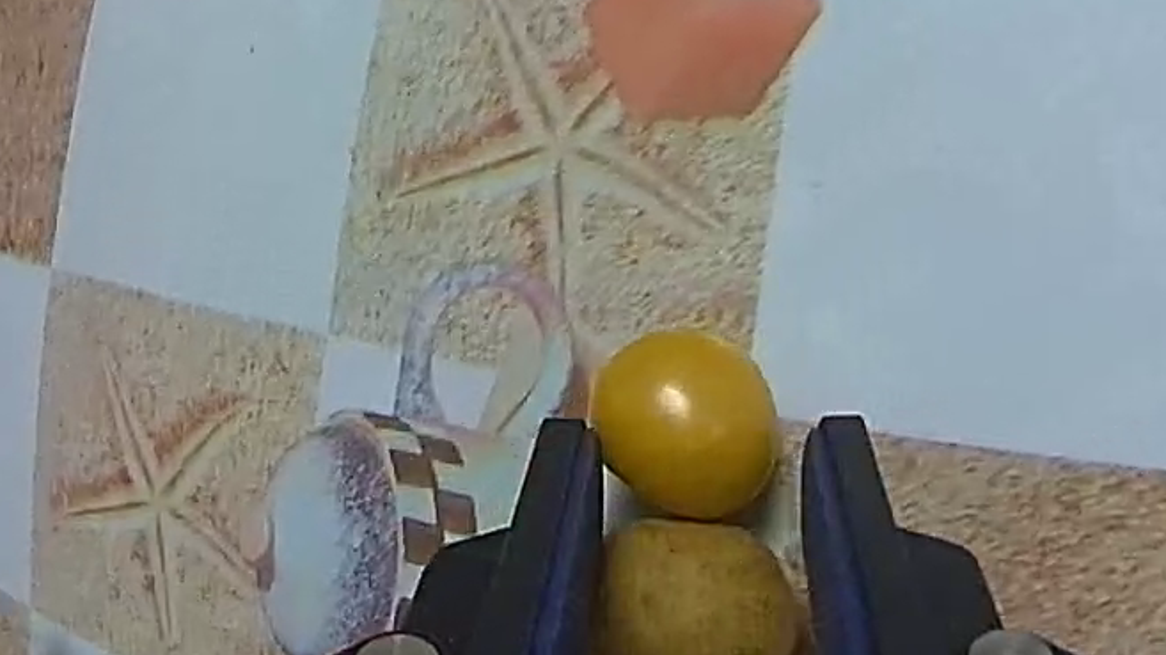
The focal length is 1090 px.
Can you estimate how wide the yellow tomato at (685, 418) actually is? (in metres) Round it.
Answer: 0.02 m
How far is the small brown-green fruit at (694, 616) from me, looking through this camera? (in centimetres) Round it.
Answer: 11 cm
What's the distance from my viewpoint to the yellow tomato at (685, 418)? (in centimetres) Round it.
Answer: 11 cm
